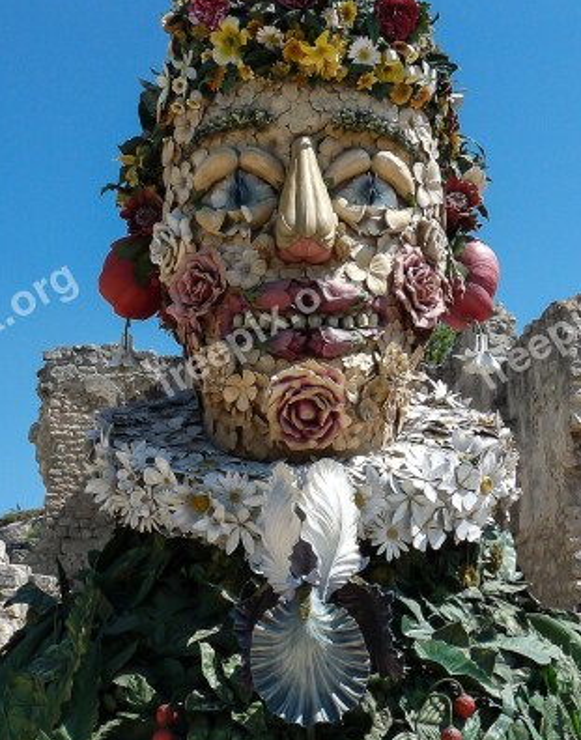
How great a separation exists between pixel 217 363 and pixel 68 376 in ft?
38.8

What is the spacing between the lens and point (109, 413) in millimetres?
4380

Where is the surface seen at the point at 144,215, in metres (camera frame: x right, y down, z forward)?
(-0.48, -0.51, 4.50)

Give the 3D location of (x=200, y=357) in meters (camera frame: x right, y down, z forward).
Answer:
(-0.27, -0.04, 4.11)

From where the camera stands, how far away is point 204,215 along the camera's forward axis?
4.05 m

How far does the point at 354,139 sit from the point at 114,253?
94 cm

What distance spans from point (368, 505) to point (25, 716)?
1.13 m

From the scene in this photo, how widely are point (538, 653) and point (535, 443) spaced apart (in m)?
8.76

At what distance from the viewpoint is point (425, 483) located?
3.88 m

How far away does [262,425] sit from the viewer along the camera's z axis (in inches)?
157

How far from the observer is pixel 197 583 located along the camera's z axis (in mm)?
3904

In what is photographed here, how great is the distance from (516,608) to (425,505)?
0.55 m

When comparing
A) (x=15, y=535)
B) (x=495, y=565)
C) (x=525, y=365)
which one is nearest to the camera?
(x=495, y=565)

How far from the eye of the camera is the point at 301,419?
388 cm

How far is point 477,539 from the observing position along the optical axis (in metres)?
3.98

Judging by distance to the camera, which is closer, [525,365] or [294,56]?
[294,56]

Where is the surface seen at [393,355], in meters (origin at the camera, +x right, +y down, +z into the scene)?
(0.31, -0.04, 4.06)

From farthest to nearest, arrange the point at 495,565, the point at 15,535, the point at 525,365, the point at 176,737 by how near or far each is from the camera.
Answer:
the point at 15,535 > the point at 525,365 > the point at 495,565 > the point at 176,737

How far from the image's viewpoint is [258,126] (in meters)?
4.08

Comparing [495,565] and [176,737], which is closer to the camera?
[176,737]

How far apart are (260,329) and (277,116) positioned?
660 millimetres

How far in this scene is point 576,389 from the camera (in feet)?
36.6
